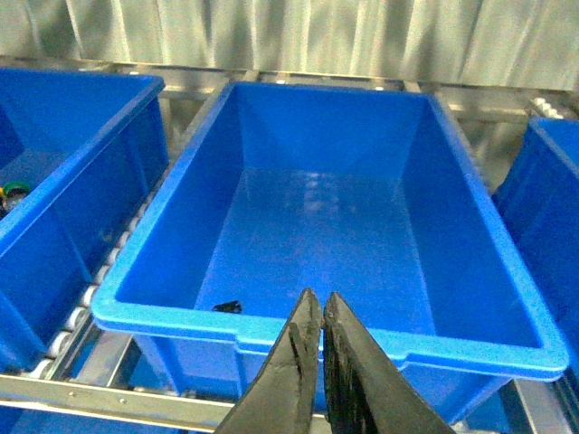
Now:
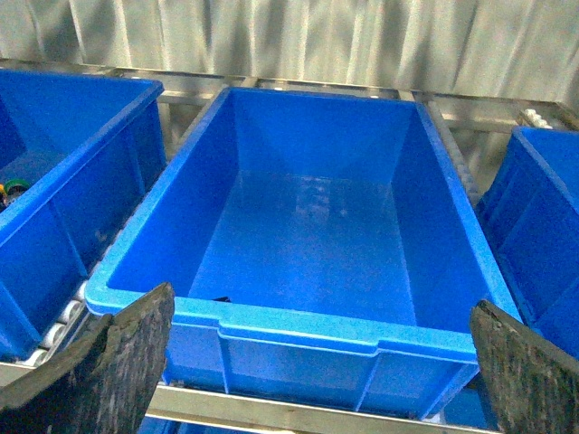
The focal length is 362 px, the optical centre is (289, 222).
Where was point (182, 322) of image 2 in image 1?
[196, 333]
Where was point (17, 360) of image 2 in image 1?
[22, 372]
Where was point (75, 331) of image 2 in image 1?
[81, 339]
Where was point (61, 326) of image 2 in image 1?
[66, 334]
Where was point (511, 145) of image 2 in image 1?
[527, 137]
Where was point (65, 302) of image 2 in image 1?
[70, 309]
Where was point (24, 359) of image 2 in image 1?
[30, 370]
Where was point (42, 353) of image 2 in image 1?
[48, 363]
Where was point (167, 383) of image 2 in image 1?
[179, 394]
